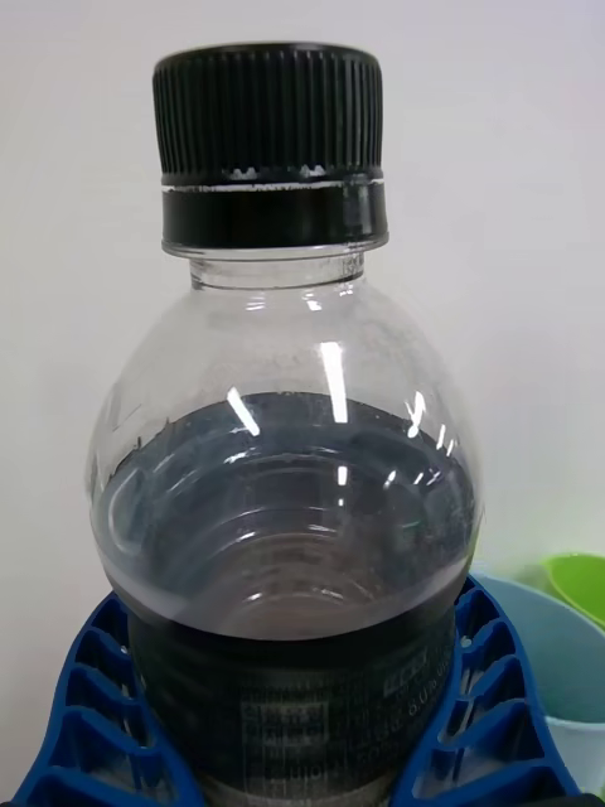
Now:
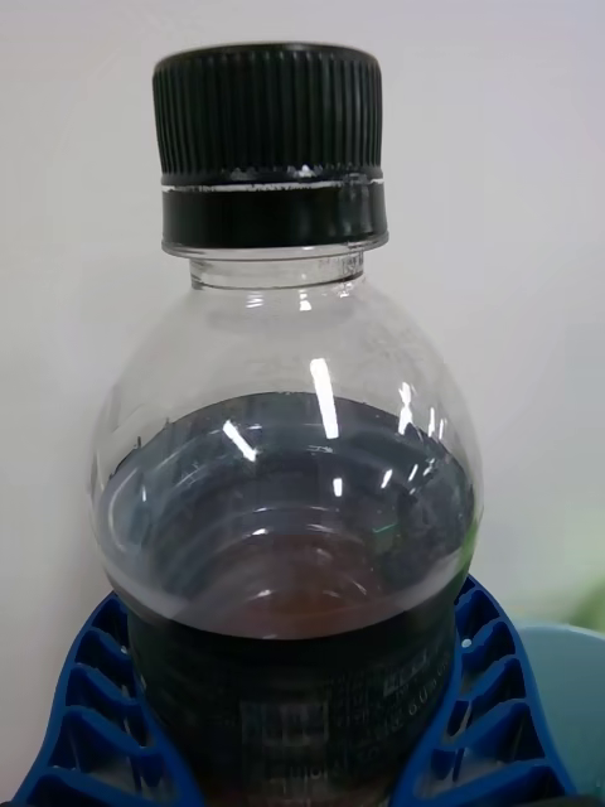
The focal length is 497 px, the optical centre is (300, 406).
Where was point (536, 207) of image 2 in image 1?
[474, 302]
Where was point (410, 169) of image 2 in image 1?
[402, 277]
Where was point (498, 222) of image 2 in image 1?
[451, 309]
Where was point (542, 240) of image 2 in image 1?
[477, 320]
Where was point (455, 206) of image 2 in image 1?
[426, 298]
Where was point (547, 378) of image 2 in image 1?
[482, 404]
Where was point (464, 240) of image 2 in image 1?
[431, 317]
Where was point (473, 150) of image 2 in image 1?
[437, 270]
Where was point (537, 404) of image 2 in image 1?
[475, 419]
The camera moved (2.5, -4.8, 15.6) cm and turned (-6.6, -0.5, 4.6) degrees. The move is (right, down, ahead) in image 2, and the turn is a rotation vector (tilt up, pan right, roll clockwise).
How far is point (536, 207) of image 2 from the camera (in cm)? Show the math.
Same point in image 1: (474, 302)
Lens distortion: small
Without the rotation = (474, 302) rotated by (6.6, 0.5, -4.6) degrees = (473, 226)
Shift in x = 473 - 536 = -63 px
Pixels from centre = 473 - 300 = 173 px
Depth = (focal length × move right - pixels from centre × move ahead) / shift = (497 × 2.5 - 173 × 15.6) / (-63) = (1242.5 - 2698.8) / (-63) = -1456.3 / (-63) = 23.1 cm
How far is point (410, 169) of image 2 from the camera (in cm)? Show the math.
Same point in image 1: (402, 277)
Lens distortion: small
Without the rotation = (402, 277) rotated by (6.6, 0.5, -4.6) degrees = (397, 205)
Shift in y = 205 - 169 = 36 px
Pixels from centre = 205 - 406 = -201 px
Depth = (focal length × move down - pixels from centre × move ahead) / shift = (497 × (-4.8) - (-201) × 15.6) / 36 = (-2385.6 - (-3135.6)) / 36 = 750 / 36 = 20.8 cm
